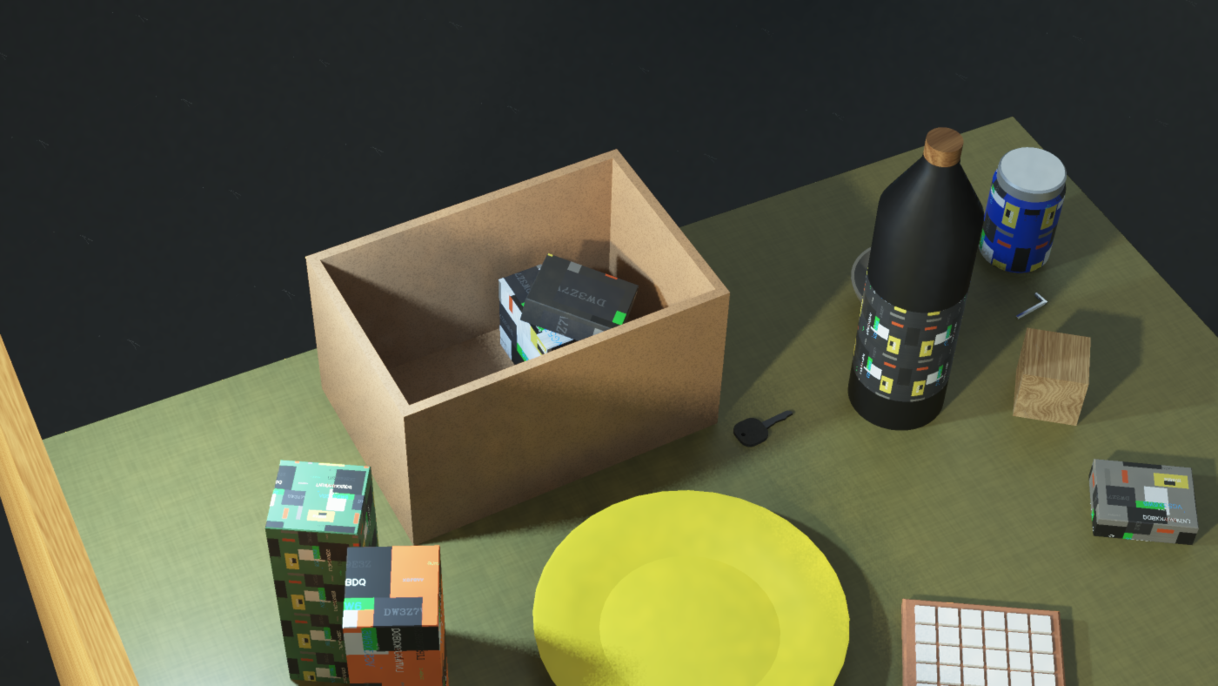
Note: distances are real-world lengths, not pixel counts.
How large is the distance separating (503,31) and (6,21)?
79.2 centimetres

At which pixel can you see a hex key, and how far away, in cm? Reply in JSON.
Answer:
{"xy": [1034, 307], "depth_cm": 194.4}

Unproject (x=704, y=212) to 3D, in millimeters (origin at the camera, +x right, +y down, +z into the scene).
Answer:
(140, -191, 3003)

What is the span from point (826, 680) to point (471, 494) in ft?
1.105

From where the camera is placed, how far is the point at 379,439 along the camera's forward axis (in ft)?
5.642

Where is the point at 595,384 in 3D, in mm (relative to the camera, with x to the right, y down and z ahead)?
(-11, 35, 1713)

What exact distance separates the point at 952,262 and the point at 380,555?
1.772 feet

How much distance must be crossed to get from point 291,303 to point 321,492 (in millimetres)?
1367

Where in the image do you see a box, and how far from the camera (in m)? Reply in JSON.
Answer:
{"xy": [317, 559], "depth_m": 1.525}

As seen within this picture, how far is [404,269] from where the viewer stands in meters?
1.792

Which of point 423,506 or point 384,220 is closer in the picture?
point 423,506

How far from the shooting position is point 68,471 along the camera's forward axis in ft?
5.869

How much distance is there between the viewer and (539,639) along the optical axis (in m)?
1.653

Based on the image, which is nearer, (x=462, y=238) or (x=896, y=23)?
(x=462, y=238)

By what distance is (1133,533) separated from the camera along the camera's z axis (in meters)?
1.758

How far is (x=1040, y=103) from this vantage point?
3185mm

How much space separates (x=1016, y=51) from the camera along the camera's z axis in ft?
10.724

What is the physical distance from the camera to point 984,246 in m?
1.978
